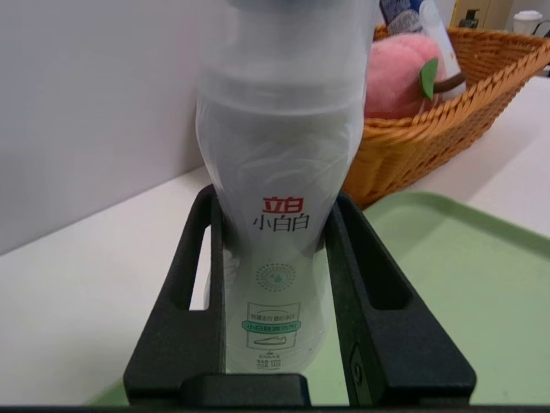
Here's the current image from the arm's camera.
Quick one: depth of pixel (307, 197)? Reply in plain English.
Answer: The range from the camera to pixel (307, 197) is 9.7 centimetres.
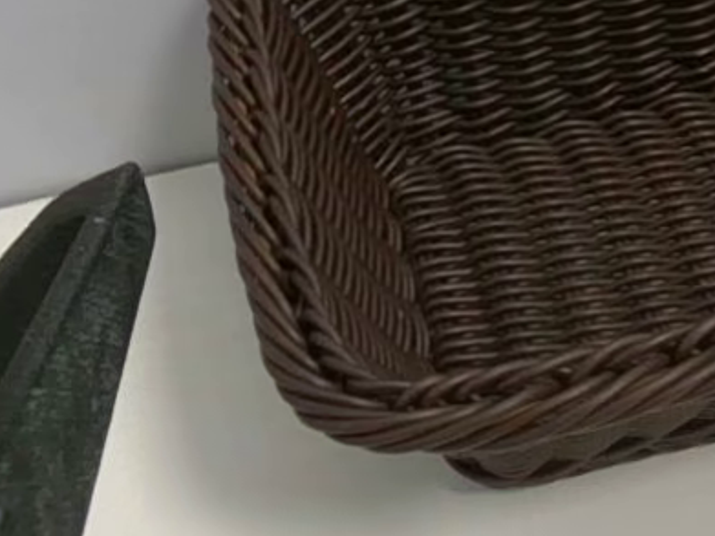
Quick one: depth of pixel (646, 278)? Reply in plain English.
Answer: The range from the camera to pixel (646, 278) is 36.3 centimetres.
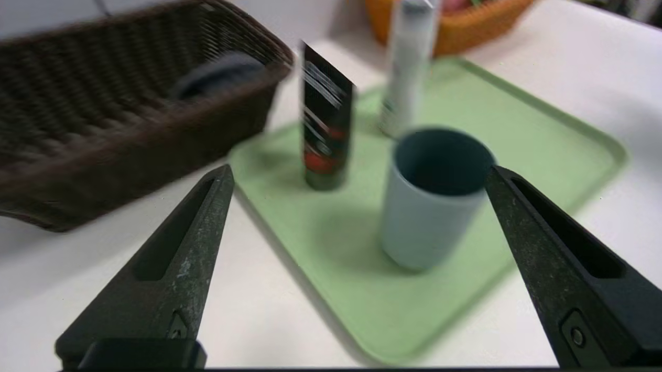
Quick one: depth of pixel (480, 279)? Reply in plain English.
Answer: The range from the camera to pixel (480, 279) is 28.2 centimetres.
